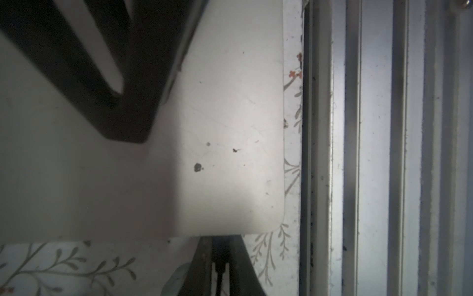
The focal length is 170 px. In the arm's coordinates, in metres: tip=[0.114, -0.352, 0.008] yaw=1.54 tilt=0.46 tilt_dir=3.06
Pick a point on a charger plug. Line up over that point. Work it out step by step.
Charger plug: pixel (220, 252)
Going straight down, the gripper lands at: (225, 234)
Error right in the image ≈ -0.002 m
Error up in the image ≈ 0.006 m (measured parallel to the ground, though from here the point appears below the landing spot)
Image right, in the arm's axes = (cos(yaw), sin(yaw)) = (cos(1.54), sin(1.54)) = (0.031, 1.000)
Image up, in the arm's axes = (-sin(yaw), cos(yaw)) = (-1.000, 0.031)
Move = error right × image right + error up × image up = -0.002 × (0.031, 1.000) + 0.006 × (-1.000, 0.031) = (-0.006, -0.002) m
Goal = tip + move = (0.114, -0.352) + (-0.006, -0.002) = (0.108, -0.354) m
Length of the move = √((-0.006)² + (-0.002)²) = 0.006 m
Lined up before moving (within 0.02 m)? 0.006 < 0.02, so yes
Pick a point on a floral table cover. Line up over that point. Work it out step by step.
Floral table cover: pixel (64, 264)
Going straight down, the gripper lands at: (225, 234)
Error right in the image ≈ -0.095 m
Error up in the image ≈ -0.015 m
Image right, in the arm's axes = (cos(yaw), sin(yaw)) = (cos(1.54), sin(1.54)) = (0.031, 1.000)
Image up, in the arm's axes = (-sin(yaw), cos(yaw)) = (-1.000, 0.031)
Move = error right × image right + error up × image up = -0.095 × (0.031, 1.000) + (-0.015) × (-1.000, 0.031) = (0.012, -0.095) m
Goal = tip + move = (0.114, -0.352) + (0.012, -0.095) = (0.126, -0.447) m
Length of the move = √(0.012² + (-0.095)²) = 0.096 m
Lined up before moving (within 0.02 m)? 0.096 ≥ 0.02, so no
